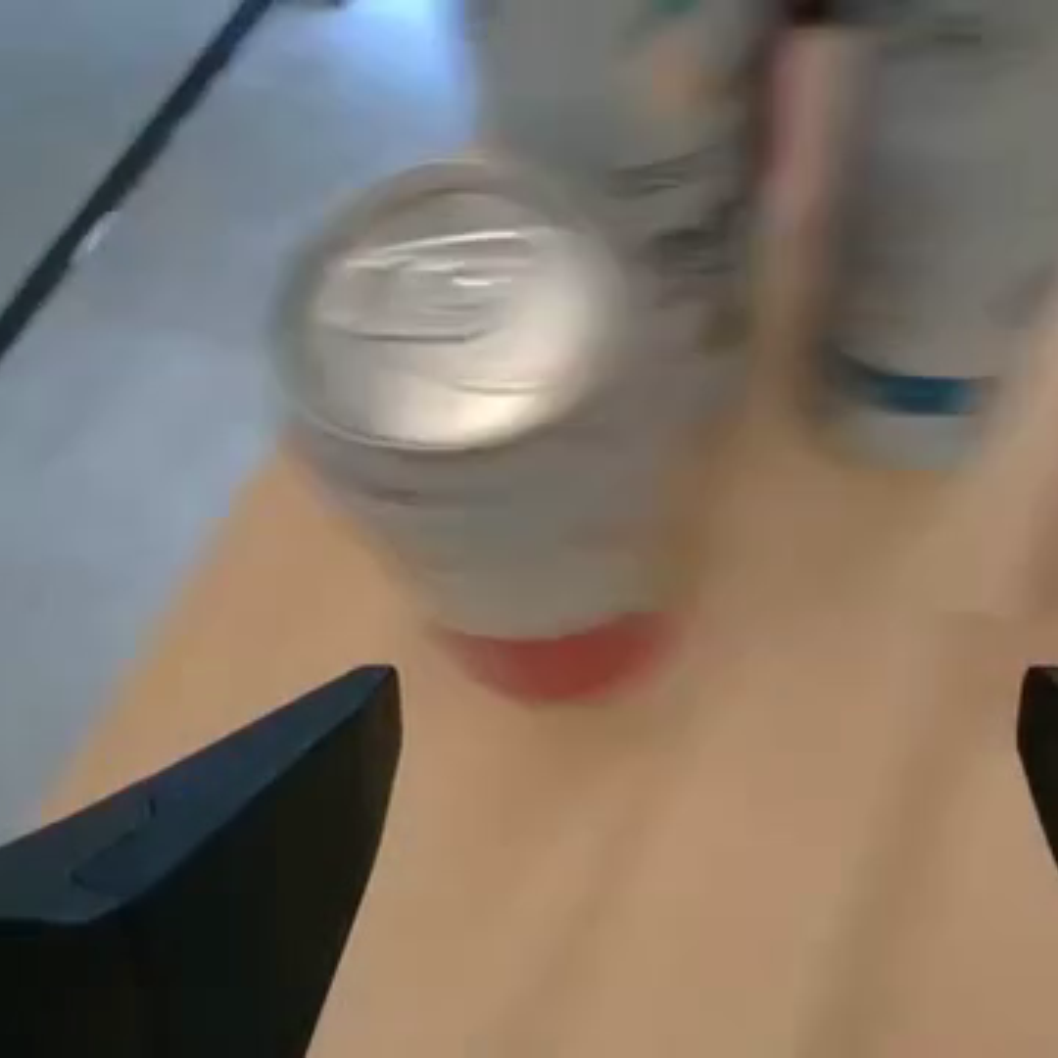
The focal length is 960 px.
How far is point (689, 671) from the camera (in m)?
0.239
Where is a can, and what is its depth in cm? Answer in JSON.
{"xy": [483, 439], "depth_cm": 13.8}
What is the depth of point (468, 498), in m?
0.147
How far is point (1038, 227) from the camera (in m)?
0.166
